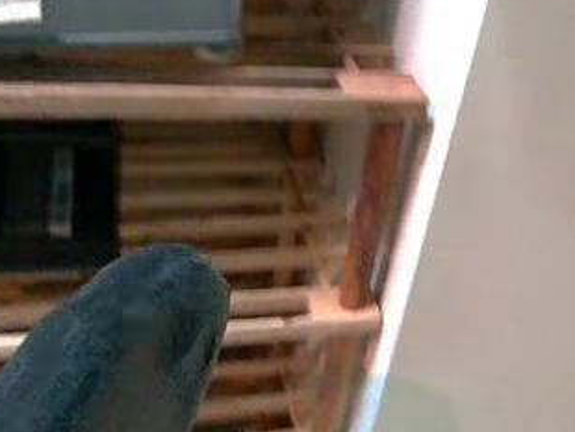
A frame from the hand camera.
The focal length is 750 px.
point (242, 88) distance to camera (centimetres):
41.9
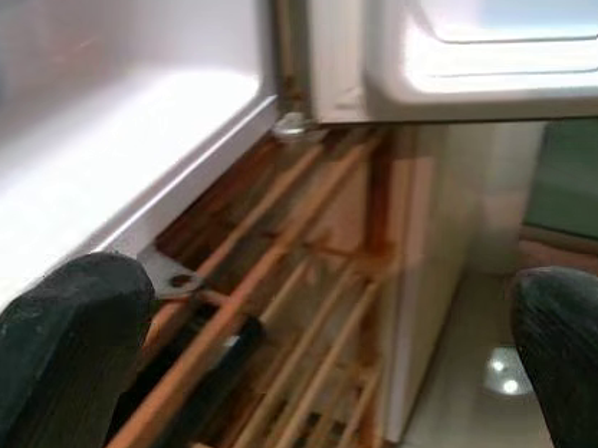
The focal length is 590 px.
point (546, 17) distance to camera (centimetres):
34.5
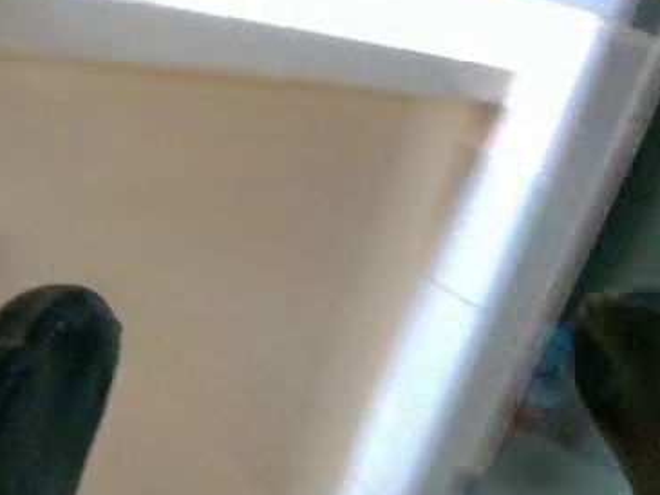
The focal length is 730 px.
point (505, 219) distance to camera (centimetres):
76.3
